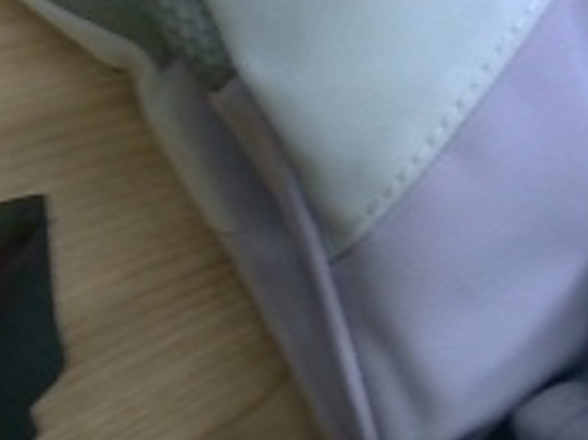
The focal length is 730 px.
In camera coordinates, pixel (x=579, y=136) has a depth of 9 centimetres.
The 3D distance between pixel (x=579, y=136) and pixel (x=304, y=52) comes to 4 centimetres.
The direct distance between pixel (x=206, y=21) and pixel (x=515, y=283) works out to 5 centimetres.
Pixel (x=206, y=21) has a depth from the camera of 8 centimetres.
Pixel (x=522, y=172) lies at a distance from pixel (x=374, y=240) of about 2 centimetres.
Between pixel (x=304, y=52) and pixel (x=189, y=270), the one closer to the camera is pixel (x=304, y=52).
